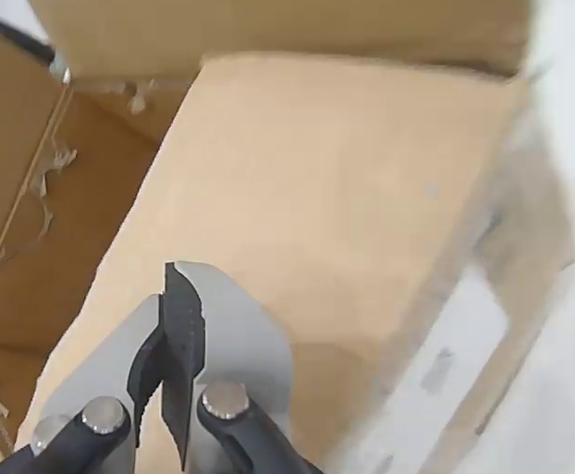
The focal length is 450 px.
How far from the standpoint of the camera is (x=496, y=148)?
5.28 inches

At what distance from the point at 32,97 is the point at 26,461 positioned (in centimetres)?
31.6

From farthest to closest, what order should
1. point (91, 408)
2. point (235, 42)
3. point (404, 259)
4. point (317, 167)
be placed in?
point (235, 42) > point (317, 167) > point (404, 259) > point (91, 408)

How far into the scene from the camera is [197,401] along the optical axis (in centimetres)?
8.0

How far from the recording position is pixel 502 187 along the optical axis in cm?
14.8

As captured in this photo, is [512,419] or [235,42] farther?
[512,419]

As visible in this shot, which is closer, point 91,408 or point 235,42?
point 91,408

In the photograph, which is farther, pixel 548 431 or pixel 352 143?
pixel 548 431

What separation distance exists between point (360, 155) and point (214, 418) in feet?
0.319

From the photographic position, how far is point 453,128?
138 mm

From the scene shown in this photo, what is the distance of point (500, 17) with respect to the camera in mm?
130

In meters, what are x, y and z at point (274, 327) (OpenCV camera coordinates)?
(-0.003, 0.020, 0.098)

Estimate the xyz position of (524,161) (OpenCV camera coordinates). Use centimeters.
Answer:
(7.0, -2.2, 15.6)

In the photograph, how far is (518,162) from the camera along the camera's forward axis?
0.495 feet

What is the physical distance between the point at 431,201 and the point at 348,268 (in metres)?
0.028

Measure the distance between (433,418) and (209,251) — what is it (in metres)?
0.110

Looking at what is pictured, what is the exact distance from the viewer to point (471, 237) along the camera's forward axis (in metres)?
0.144

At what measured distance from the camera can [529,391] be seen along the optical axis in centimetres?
24.2

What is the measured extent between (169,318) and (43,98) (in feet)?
0.936

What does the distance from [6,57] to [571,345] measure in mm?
384

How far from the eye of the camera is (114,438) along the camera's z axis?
2.81 inches

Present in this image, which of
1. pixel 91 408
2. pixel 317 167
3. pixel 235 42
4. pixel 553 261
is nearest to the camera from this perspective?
pixel 91 408

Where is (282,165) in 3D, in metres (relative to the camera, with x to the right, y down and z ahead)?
(-0.003, -0.024, 0.162)
